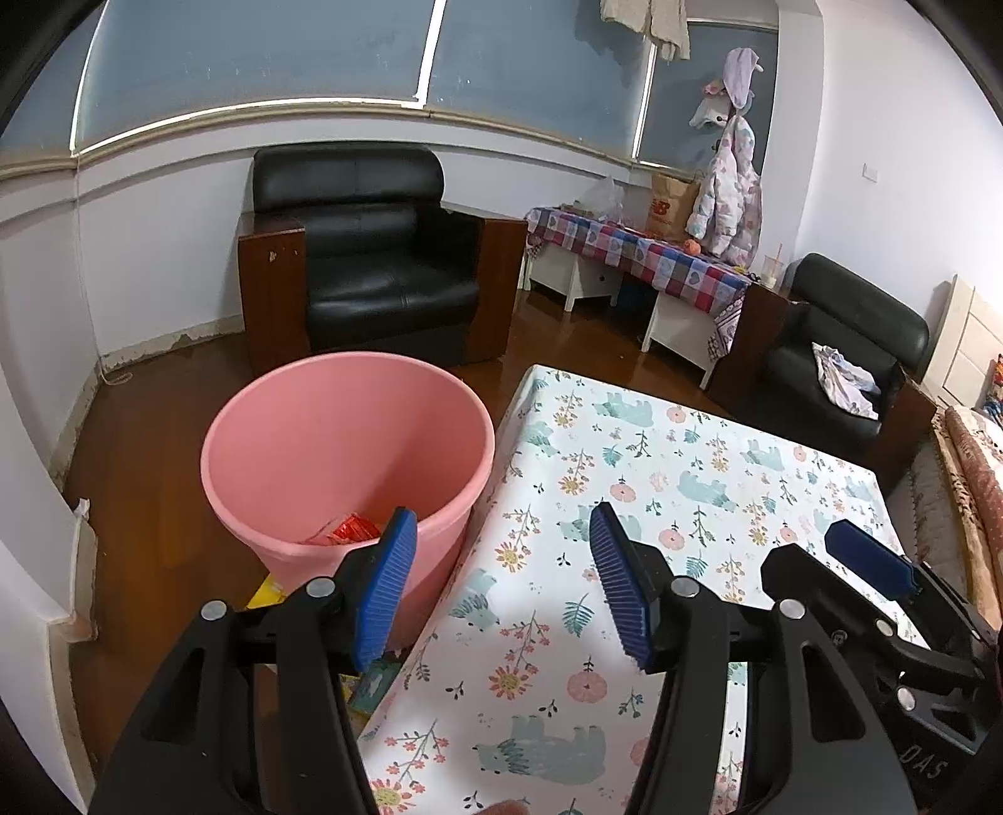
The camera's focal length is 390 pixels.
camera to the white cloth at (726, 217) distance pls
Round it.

approx. 1.41 m

